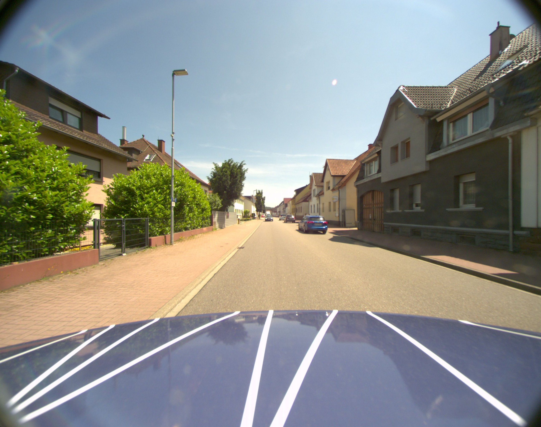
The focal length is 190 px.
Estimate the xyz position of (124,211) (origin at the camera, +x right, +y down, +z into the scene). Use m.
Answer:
(-6.17, -0.16, 7.99)

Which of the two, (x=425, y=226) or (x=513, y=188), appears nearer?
(x=513, y=188)

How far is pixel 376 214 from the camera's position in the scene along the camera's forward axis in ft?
50.9

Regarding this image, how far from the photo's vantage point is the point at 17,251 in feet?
12.7

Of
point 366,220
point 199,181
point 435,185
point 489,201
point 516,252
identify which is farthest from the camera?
point 199,181

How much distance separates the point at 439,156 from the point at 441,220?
3.11m

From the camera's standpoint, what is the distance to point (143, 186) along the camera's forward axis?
320 inches

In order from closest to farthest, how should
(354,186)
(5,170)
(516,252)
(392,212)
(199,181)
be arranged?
(5,170), (516,252), (392,212), (354,186), (199,181)

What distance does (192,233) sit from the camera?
39.4 ft

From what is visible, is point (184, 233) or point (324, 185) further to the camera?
point (324, 185)

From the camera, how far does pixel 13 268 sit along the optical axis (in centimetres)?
392

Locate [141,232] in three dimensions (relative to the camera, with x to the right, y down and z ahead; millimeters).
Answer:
(-5512, 704, 8039)

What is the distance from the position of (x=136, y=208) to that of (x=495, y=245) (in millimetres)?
14226

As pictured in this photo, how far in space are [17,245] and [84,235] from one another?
146cm

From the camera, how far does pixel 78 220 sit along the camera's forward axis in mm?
5003

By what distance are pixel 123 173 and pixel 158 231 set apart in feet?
25.8

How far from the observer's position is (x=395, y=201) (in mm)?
13175

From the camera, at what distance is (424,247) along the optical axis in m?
8.91

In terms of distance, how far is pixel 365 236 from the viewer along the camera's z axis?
1352 centimetres

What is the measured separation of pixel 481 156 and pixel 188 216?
46.8 ft

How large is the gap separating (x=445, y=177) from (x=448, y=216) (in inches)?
73.9

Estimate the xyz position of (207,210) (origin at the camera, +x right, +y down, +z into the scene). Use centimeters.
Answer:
(-507, -38, 1505)
